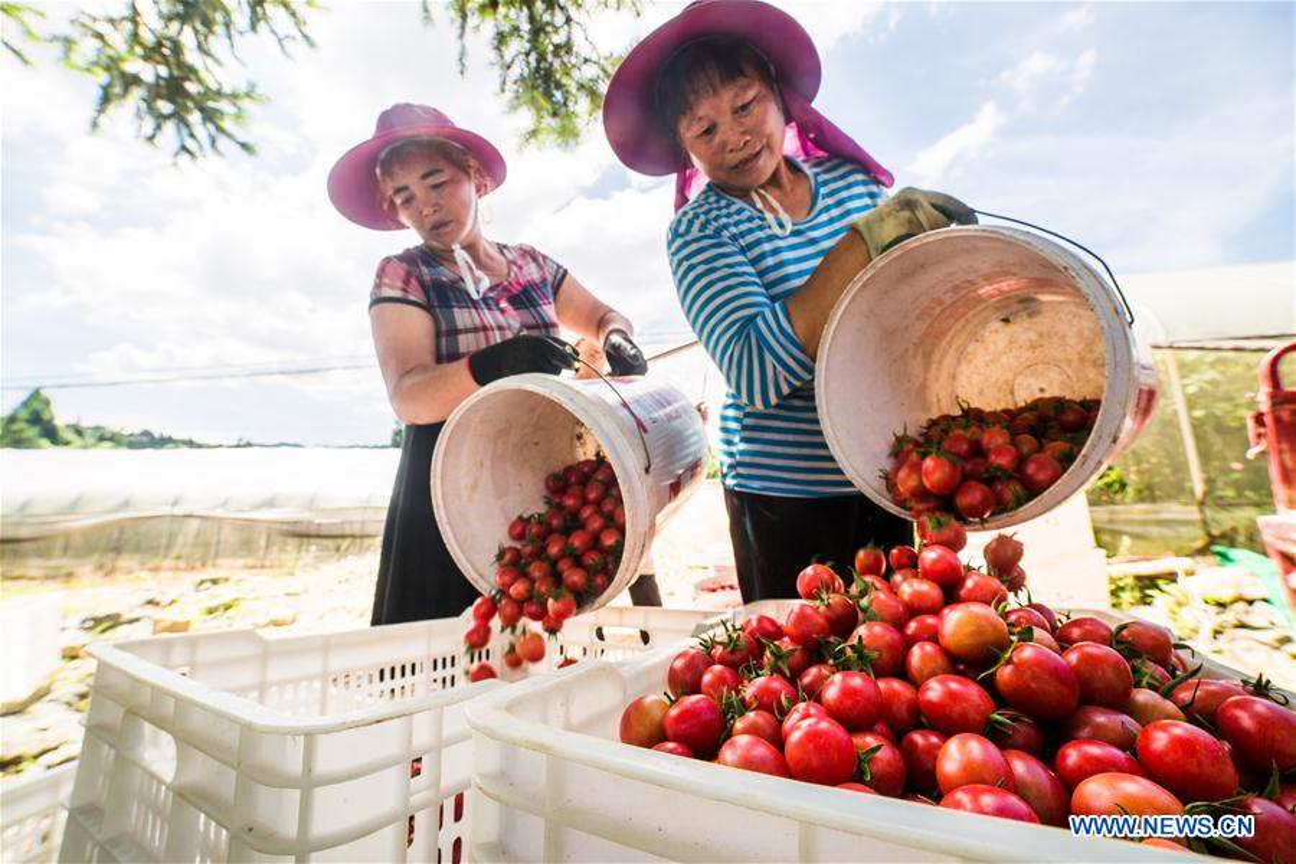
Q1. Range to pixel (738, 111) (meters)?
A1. About 0.990 meters from the camera.

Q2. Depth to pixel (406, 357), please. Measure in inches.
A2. About 48.0 inches from the camera.

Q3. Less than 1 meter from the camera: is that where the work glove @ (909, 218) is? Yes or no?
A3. yes

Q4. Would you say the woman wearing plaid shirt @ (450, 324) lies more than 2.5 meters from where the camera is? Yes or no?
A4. no

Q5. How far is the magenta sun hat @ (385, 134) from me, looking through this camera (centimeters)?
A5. The camera is 130.2 centimeters from the magenta sun hat @ (385, 134).

